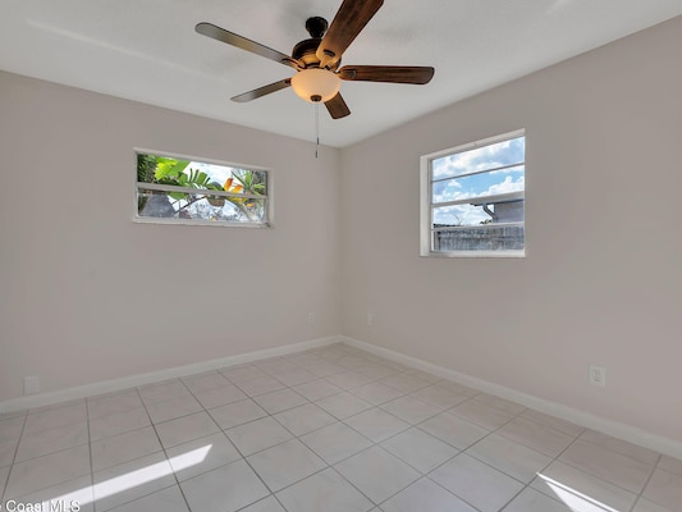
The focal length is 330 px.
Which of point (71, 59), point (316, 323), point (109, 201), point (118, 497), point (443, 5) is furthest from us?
point (316, 323)

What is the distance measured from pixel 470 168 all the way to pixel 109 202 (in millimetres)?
3218

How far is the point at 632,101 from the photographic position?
2239 mm

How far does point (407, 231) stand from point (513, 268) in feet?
3.64

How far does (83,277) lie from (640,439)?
4120 millimetres

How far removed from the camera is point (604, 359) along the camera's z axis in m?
2.35

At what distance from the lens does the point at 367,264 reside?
4.05 m

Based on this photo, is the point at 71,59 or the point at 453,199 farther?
the point at 453,199

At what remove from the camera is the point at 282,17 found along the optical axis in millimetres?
1881

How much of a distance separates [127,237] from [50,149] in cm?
86

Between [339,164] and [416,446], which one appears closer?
[416,446]

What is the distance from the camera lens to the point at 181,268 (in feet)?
10.2

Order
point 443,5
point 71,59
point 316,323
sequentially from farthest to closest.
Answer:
1. point 316,323
2. point 71,59
3. point 443,5

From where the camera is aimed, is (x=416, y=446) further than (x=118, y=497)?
Yes

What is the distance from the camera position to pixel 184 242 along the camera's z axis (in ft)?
10.3

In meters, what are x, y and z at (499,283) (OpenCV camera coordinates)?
(1.30, 0.23, 2.87)

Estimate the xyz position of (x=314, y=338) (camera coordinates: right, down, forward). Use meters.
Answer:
(-0.36, 1.04, 4.17)

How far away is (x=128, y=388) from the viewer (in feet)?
9.15

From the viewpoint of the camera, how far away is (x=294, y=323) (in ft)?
13.0

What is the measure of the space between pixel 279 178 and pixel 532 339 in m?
2.90

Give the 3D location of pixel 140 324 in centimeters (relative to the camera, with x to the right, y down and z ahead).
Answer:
(-182, 62, 288)

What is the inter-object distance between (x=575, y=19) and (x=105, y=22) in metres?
2.74

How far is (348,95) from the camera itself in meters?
2.86
